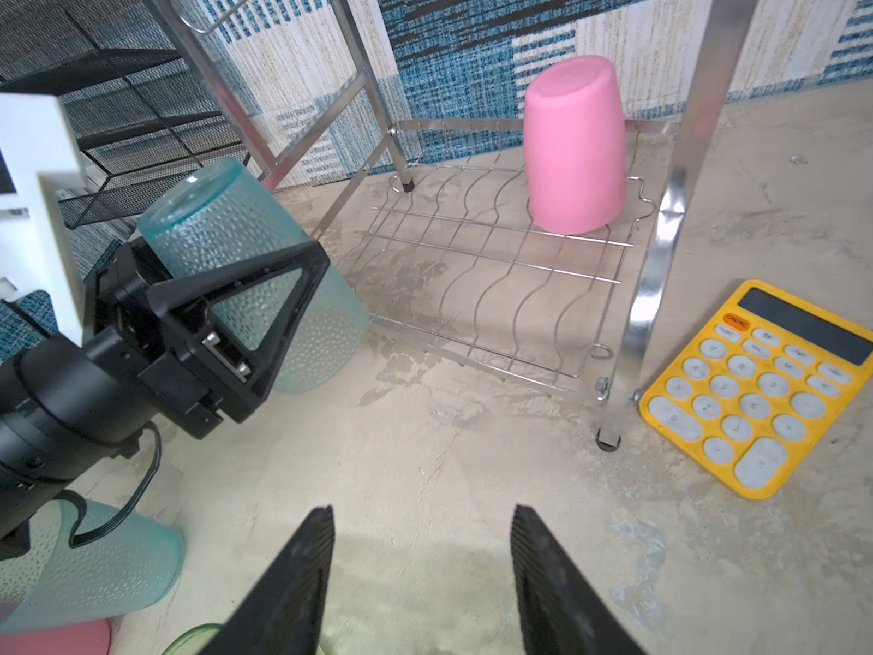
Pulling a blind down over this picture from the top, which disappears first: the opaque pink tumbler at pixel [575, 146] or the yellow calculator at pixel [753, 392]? The opaque pink tumbler.
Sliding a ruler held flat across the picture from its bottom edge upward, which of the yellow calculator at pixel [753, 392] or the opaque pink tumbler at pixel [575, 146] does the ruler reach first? The yellow calculator.
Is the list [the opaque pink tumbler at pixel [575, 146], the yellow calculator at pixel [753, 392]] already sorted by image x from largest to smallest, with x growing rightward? No.
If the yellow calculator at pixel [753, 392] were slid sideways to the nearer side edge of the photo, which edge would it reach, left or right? Right.
